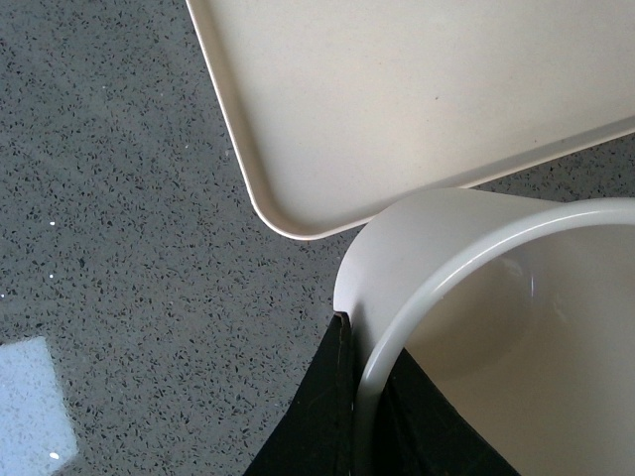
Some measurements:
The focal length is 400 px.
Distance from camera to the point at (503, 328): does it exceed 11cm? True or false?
true
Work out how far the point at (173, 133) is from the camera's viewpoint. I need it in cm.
roughly 24.6cm
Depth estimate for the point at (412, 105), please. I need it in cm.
roughly 24.9cm
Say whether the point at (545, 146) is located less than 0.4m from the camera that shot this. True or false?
true
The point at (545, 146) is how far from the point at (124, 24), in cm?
roughly 28.0cm
